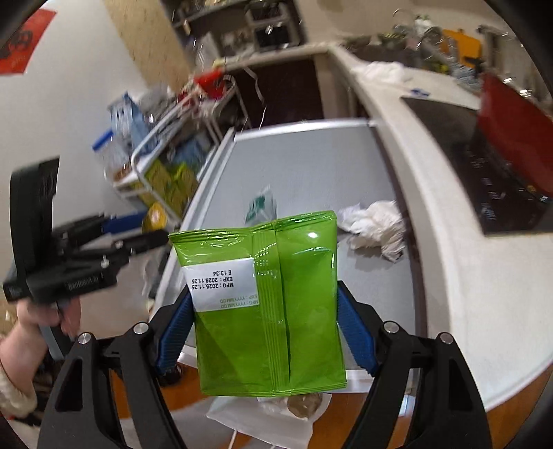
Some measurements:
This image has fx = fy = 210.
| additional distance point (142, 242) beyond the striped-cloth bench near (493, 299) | No striped-cloth bench visible. |
| farther object (point (223, 206) | the tissue near (375, 221)) | Point (223, 206). |
| the green pouch near (266, 304) depth value | 100 mm. |
